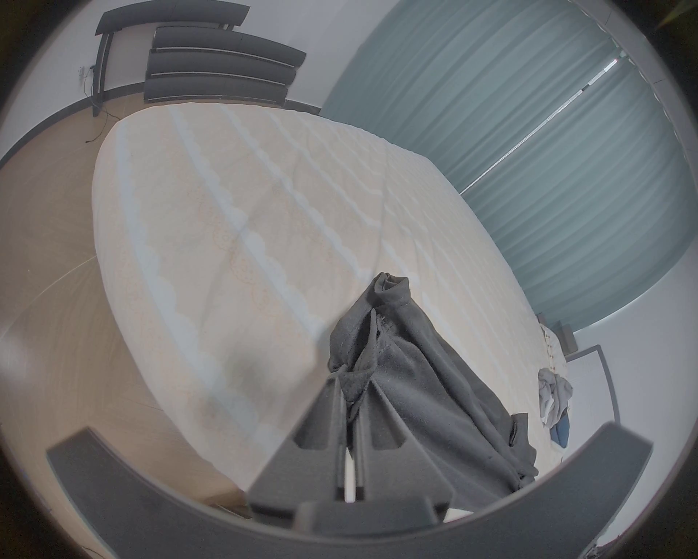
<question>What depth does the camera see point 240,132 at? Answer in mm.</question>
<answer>191 millimeters</answer>
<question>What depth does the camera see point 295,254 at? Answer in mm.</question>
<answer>160 millimeters</answer>
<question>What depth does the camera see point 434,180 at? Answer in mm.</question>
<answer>743 millimeters</answer>
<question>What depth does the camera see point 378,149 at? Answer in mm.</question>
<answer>475 millimeters</answer>
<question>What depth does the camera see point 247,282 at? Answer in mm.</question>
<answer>126 millimeters</answer>
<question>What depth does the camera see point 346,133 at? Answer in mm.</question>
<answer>400 millimeters</answer>
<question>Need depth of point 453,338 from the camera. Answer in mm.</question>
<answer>243 millimeters</answer>
